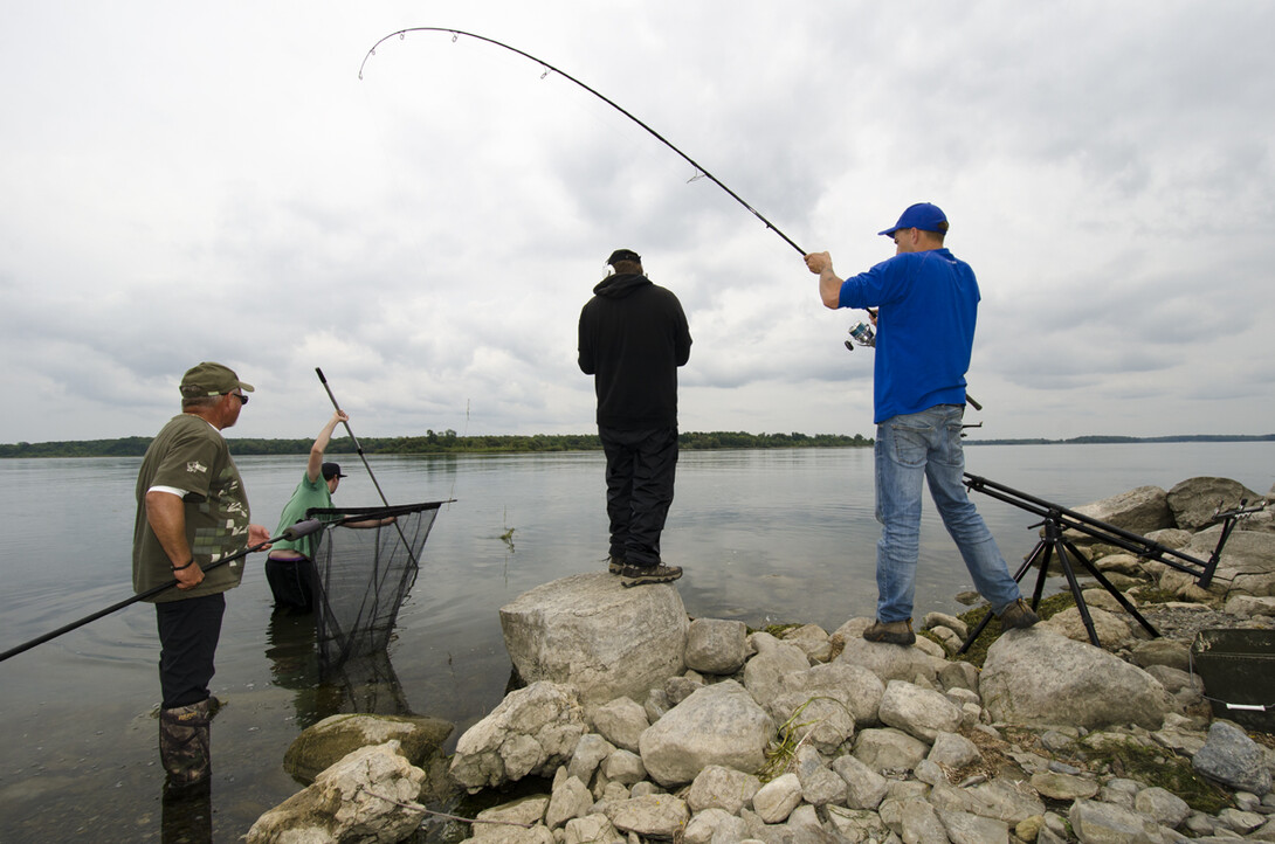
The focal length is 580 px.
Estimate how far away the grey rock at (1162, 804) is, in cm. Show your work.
Edges: (1137, 792), (1185, 818)
Actual size ≈ 23.6 cm
Apparent size = √((1185 - 1137)² + (818 - 792)²) = 55 px
Distance = focal length · actual size / apparent size = 580 · 23.6 / 55 = 248.9 cm
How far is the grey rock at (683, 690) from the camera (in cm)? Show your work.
Edges: (671, 705), (701, 682)
Actual size ≈ 27.2 cm
Apparent size = √((701 - 671)² + (705 - 682)²) = 38 px
Distance = focal length · actual size / apparent size = 580 · 27.2 / 38 = 415.2 cm
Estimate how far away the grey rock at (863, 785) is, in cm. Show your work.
Edges: (835, 759), (875, 809)
Actual size ≈ 31.6 cm
Apparent size = √((875 - 835)² + (809 - 759)²) = 64 px
Distance = focal length · actual size / apparent size = 580 · 31.6 / 64 = 286.4 cm
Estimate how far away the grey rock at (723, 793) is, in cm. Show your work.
Edges: (690, 786), (759, 787)
Actual size ≈ 35.0 cm
Apparent size = √((759 - 690)² + (787 - 786)²) = 69 px
Distance = focal length · actual size / apparent size = 580 · 35.0 / 69 = 294.2 cm
